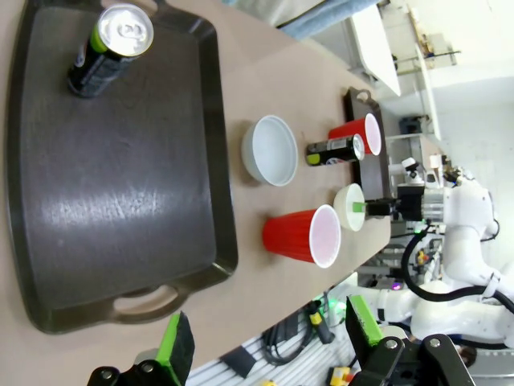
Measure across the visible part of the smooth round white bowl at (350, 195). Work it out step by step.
True size ≈ 10.3 cm
Opposite edges: (348, 186), (350, 229)
Apparent size = sqrt((350 - 348)^2 + (229 - 186)^2) = 43 px
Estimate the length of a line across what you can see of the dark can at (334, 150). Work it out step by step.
True size ≈ 4.6 cm
Opposite edges: (333, 139), (336, 162)
Apparent size = sqrt((336 - 333)^2 + (162 - 139)^2) = 23 px
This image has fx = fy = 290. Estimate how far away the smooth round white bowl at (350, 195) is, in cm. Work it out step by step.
Distance = focal length * true size / apparent size = 290 * 10.3 / 43 = 69.5 cm
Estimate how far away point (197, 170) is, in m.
0.402
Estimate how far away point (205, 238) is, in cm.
40.6
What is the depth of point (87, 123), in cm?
28.4
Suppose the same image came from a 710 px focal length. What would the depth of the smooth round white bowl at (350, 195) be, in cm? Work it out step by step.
Distance = focal length * true size / apparent size = 710 * 10.3 / 43 = 170.1 cm
